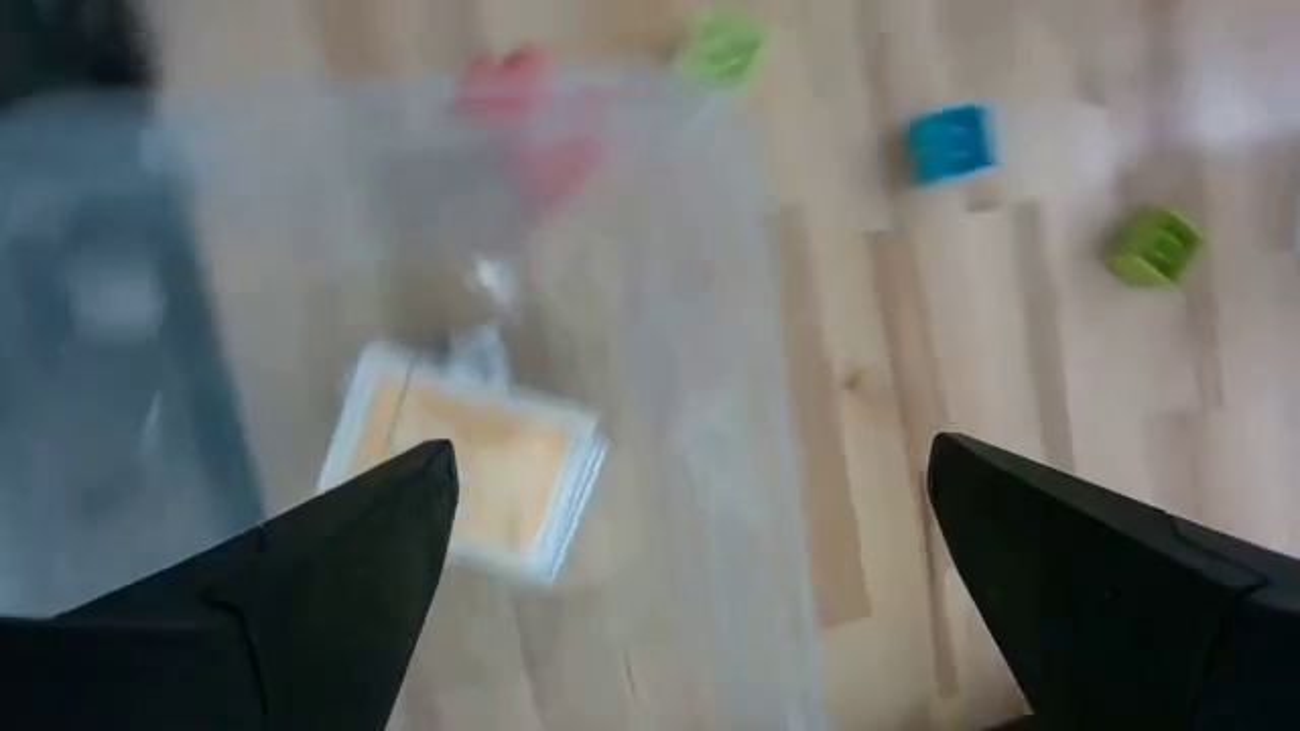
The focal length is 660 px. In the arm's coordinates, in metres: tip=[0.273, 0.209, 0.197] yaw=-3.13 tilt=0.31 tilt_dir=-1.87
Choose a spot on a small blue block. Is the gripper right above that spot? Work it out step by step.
Small blue block: at (949, 135)
Going straight down, the gripper lands at: (624, 374)
Offset right in the image ≈ 0.153 m
Offset up in the image ≈ 0.114 m
Image right, in the arm's axes = (cos(yaw), sin(yaw)) = (cos(-3.13), sin(-3.13)) = (-1.000, -0.012)
Image up, in the arm's axes = (-sin(yaw), cos(yaw)) = (0.012, -1.000)
Move = offset right * image right + offset up * image up = 0.153 * (-1.000, -0.012) + 0.114 * (0.012, -1.000) = (-0.152, -0.116) m
Goal = tip + move = (0.273, 0.209) + (-0.152, -0.116) = (0.121, 0.093) m
Distance to move = sqrt((-0.152)^2 + (-0.116)^2) = 0.191 m
Lined up (within 0.02 m)? 0.191 >= 0.02, so no
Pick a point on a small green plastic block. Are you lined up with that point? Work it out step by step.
Small green plastic block: at (1158, 242)
Going straight down, the gripper lands at: (624, 374)
Offset right in the image ≈ 0.274 m
Offset up in the image ≈ 0.067 m
Image right, in the arm's axes = (cos(yaw), sin(yaw)) = (cos(-3.13), sin(-3.13)) = (-1.000, -0.012)
Image up, in the arm's axes = (-sin(yaw), cos(yaw)) = (0.012, -1.000)
Move = offset right * image right + offset up * image up = 0.274 * (-1.000, -0.012) + 0.067 * (0.012, -1.000) = (-0.273, -0.070) m
Goal = tip + move = (0.273, 0.209) + (-0.273, -0.070) = (0.000, 0.139) m
Distance to move = sqrt((-0.273)^2 + (-0.070)^2) = 0.282 m
Lined up (within 0.02 m)? 0.282 >= 0.02, so no
